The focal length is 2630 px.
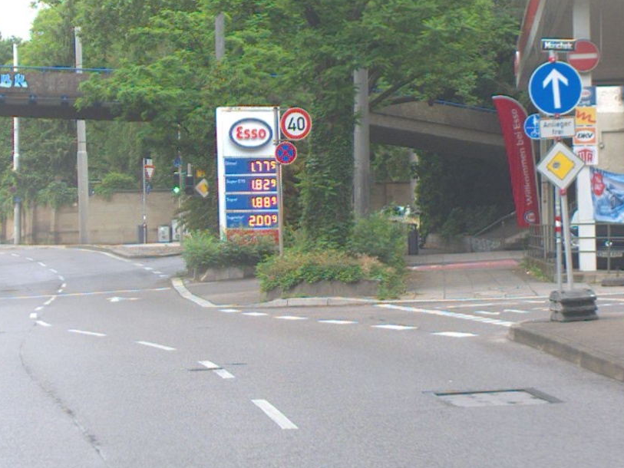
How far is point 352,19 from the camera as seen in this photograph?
160 feet

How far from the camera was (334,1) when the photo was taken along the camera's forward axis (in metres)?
48.4

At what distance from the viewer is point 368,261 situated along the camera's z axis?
151ft

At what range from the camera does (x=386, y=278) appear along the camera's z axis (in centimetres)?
4551

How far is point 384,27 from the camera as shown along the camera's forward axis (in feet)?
157

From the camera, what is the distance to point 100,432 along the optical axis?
19.2 metres

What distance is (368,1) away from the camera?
49755 mm

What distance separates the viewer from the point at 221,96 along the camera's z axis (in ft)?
248
